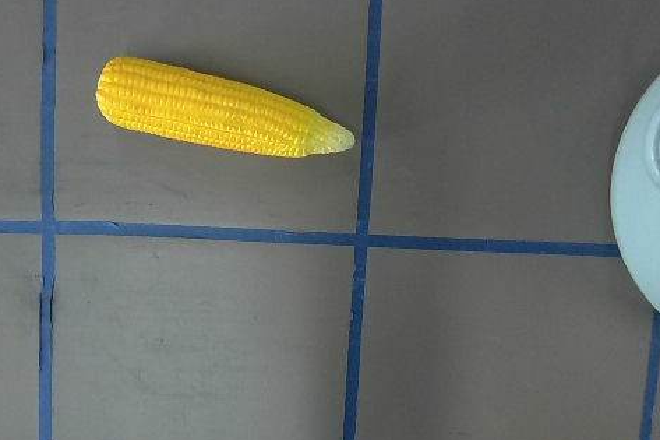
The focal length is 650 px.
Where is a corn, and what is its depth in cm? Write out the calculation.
Position in the image: (172, 102)
Edges: (97, 85), (352, 143)
Size in the image = sqrt((352 - 97)^2 + (143 - 85)^2) = 262 px
True size ≈ 18.2 cm
Depth = focal length * true size / size in the image = 650 * 18.2 / 262 = 45.2 cm
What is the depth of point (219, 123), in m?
0.45
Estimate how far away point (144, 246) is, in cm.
49.8
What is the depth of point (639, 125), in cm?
44.2
